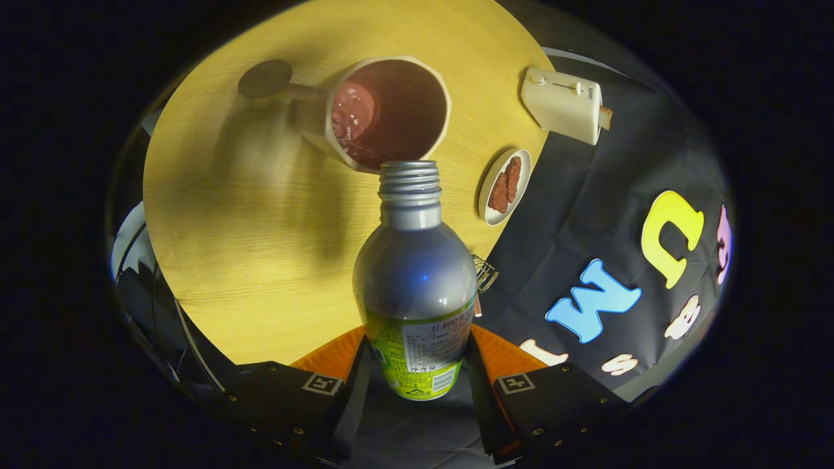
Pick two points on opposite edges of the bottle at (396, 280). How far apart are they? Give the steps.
Physical size ≈ 5.6 cm
Edges: (353, 280), (476, 280)
Size in the image = 476 - 353 = 123 px
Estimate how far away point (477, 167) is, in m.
0.351
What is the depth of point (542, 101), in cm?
26.6
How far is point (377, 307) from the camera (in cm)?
8.5
